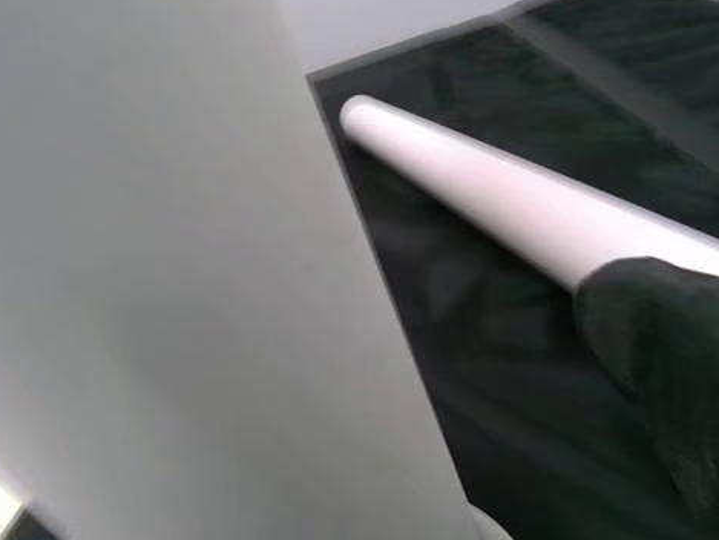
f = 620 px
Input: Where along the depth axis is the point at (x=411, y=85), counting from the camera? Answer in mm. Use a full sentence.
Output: Measured from the camera, the point at (x=411, y=85) is 406 millimeters away.
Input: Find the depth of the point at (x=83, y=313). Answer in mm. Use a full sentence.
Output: In this image, the depth of the point at (x=83, y=313) is roughly 54 millimeters.
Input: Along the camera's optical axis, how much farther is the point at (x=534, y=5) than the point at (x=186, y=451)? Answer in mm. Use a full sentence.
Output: Compared with the point at (x=186, y=451), the point at (x=534, y=5) is farther from the lens by 347 millimeters.
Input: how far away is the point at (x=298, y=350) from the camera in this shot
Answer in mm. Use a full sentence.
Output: In this image, the depth of the point at (x=298, y=350) is roughly 63 millimeters.
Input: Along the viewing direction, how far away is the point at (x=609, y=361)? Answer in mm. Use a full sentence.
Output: The estimated depth of the point at (x=609, y=361) from the camera is 89 millimeters.
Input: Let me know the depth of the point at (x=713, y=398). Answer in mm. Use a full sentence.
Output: The range from the camera to the point at (x=713, y=398) is 70 millimeters.
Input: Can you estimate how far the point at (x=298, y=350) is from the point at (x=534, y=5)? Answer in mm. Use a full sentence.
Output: The distance separating the point at (x=534, y=5) and the point at (x=298, y=350) is roughly 408 millimeters.
